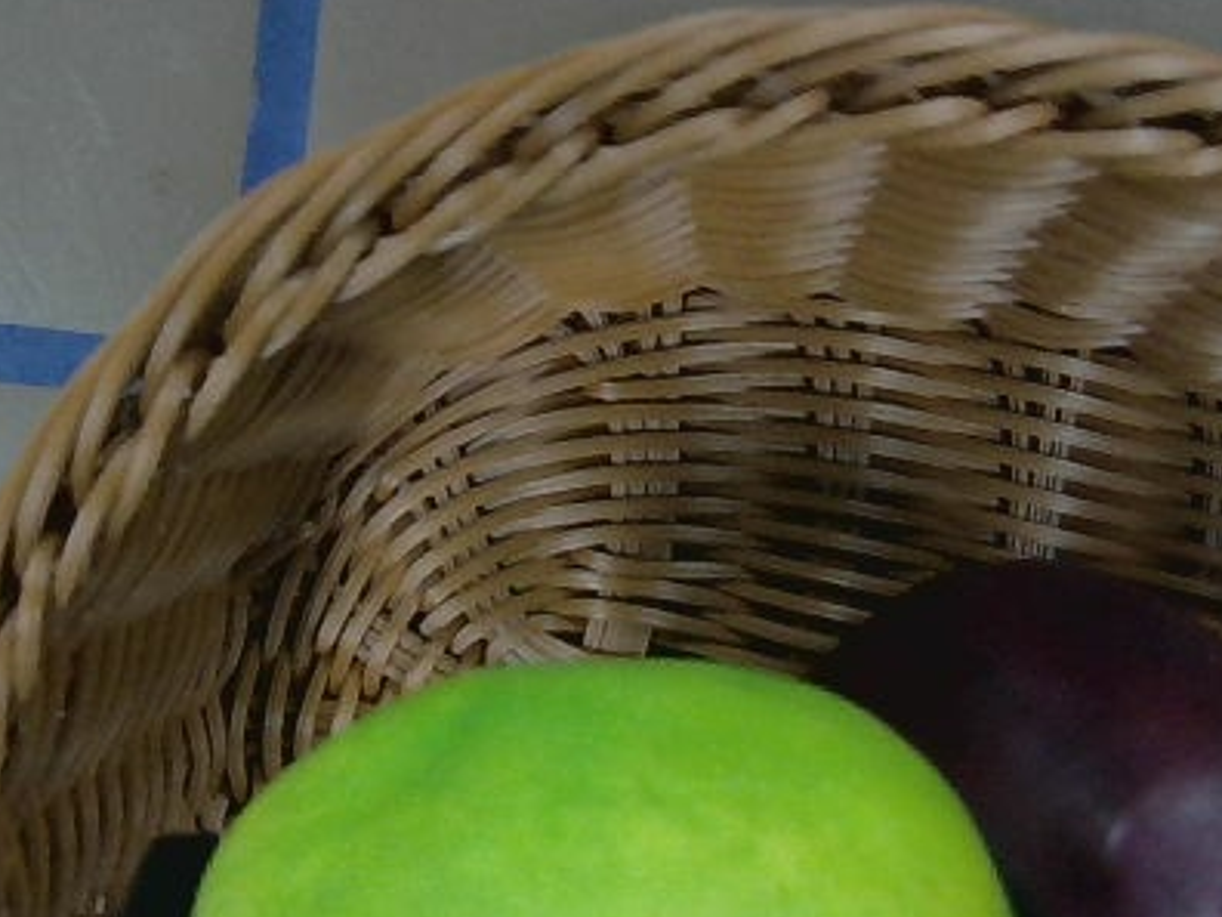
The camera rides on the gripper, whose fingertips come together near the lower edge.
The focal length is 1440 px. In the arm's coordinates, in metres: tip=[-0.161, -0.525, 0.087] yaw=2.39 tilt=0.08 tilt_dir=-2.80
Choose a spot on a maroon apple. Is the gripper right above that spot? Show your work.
Maroon apple: at (1140, 791)
Where the gripper would land: (556, 890)
Error right in the image ≈ 0.072 m
Error up in the image ≈ 0.005 m
Image right, in the arm's axes = (cos(yaw), sin(yaw)) = (cos(2.39), sin(2.39)) = (-0.731, 0.683)
Image up, in the arm's axes = (-sin(yaw), cos(yaw)) = (-0.683, -0.731)
Move = error right × image right + error up × image up = 0.072 × (-0.731, 0.683) + 0.005 × (-0.683, -0.731) = (-0.056, 0.046) m
New position = tip + move = (-0.161, -0.525) + (-0.056, 0.046) = (-0.217, -0.479) m
Distance to move = √((-0.056)² + 0.046²) = 0.072 m
Lined up (within 0.02 m)? 0.072 ≥ 0.02, so no
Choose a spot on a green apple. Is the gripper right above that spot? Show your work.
Green apple: at (615, 900)
Where the gripper would land: (556, 890)
Error right in the image ≈ 0.002 m
Error up in the image ≈ 0.013 m
Image right, in the arm's axes = (cos(yaw), sin(yaw)) = (cos(2.39), sin(2.39)) = (-0.731, 0.683)
Image up, in the arm's axes = (-sin(yaw), cos(yaw)) = (-0.683, -0.731)
Move = error right × image right + error up × image up = 0.002 × (-0.731, 0.683) + 0.013 × (-0.683, -0.731) = (-0.010, -0.008) m
New position = tip + move = (-0.161, -0.525) + (-0.010, -0.008) = (-0.171, -0.533) m
Distance to move = √((-0.010)² + (-0.008)²) = 0.013 m
Lined up (within 0.02 m)? 0.013 < 0.02, so yes
